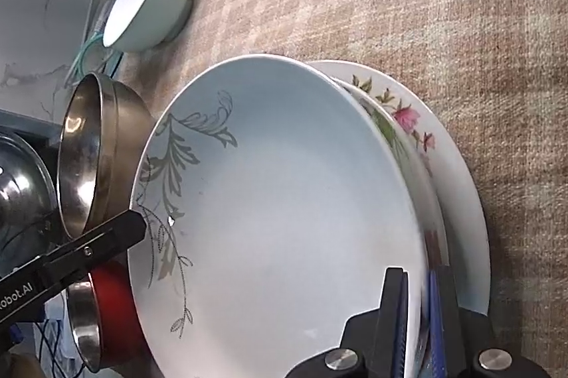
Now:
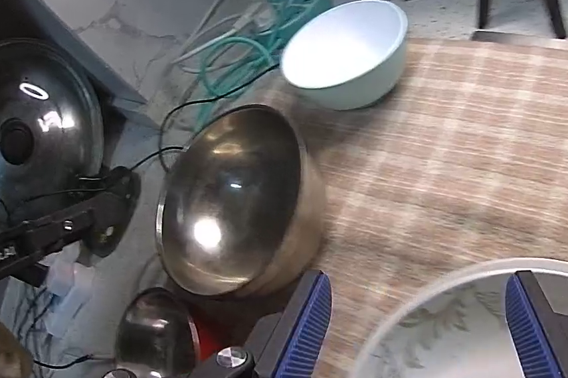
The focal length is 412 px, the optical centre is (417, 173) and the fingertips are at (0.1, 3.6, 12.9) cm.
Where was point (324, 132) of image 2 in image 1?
[156, 71]
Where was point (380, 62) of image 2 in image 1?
out of view
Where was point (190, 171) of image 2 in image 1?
[70, 156]
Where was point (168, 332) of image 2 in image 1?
[93, 288]
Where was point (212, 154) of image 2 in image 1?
[75, 134]
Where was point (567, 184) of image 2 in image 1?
[310, 2]
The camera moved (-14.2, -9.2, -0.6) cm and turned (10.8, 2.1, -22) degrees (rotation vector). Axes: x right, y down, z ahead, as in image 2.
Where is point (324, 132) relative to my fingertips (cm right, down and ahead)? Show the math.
In image 1: (156, 71)
Lens distortion: too large to triangulate
Estimated depth: about 35.4 cm
Right of the camera: about -8.2 cm
Down from the camera: about -3.6 cm
From the fingertips = (right, down, depth) - fingertips = (-8.2, -3.6, 35.4) - (0.1, 3.6, 12.9) = (-8.3, -7.2, 22.5) cm
Between the fingers? no
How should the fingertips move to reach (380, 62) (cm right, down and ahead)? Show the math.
In image 1: out of view, so can't triangulate
Estimated depth: about 29.2 cm
Right of the camera: about -2.7 cm
Down from the camera: about -8.1 cm
From the fingertips = (right, down, depth) - fingertips = (-2.7, -8.1, 29.2) - (0.1, 3.6, 12.9) = (-2.8, -11.7, 16.3) cm
Between the fingers? no
